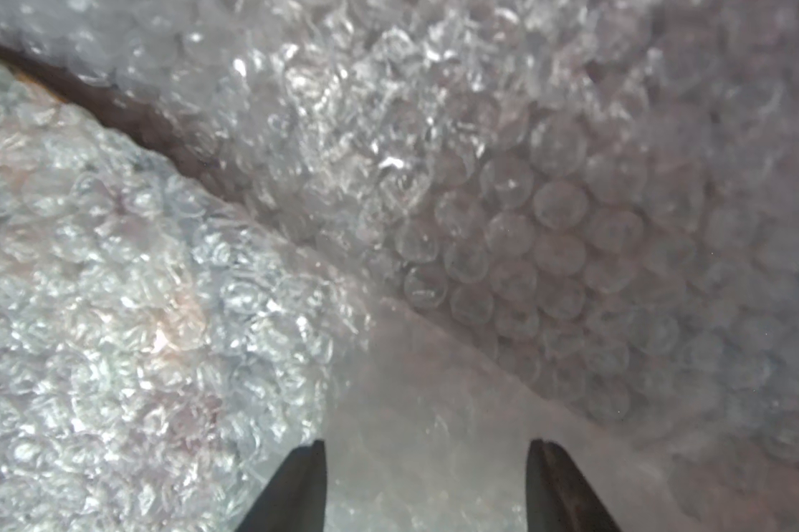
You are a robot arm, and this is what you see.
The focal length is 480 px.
**Question:** Left or right: which way must the jaws travel to line up with the bubble wrap at (x=609, y=122)? Return JSON.
**Answer:** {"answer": "right"}

**Question:** Along the viewing direction, how far away is the bubble wrap at (x=609, y=122) in cm? Return JSON.
**Answer:** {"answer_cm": 11.3}

**Question:** In this camera frame, is the bubble wrap at (x=609, y=122) above or below where the gripper is pointing, i.e. should it move up or down? Return JSON.
**Answer:** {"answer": "up"}

